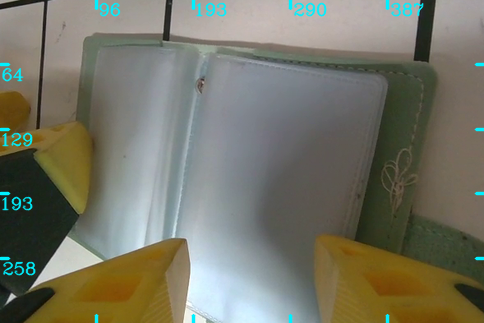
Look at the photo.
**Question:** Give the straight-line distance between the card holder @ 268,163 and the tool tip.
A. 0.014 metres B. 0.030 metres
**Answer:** B

